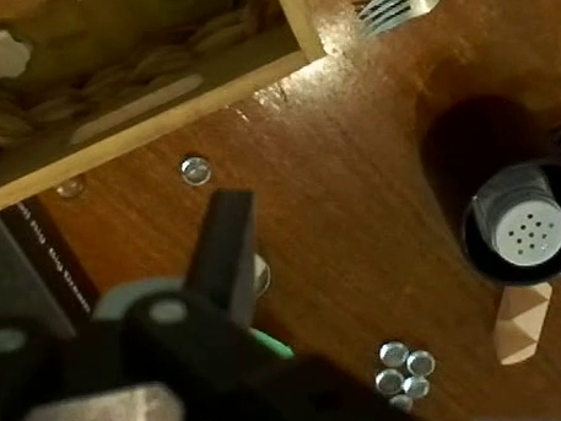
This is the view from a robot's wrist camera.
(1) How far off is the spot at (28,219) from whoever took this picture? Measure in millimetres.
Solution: Approx. 538 mm
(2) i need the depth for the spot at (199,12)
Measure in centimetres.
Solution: Approx. 50.2 cm
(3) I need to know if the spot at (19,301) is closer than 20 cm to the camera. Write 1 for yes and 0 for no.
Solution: 0
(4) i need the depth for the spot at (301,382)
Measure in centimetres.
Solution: Approx. 9.5 cm
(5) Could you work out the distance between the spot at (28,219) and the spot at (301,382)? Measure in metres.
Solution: Approx. 0.467 m
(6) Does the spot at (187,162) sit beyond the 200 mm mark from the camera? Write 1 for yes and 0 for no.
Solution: 1
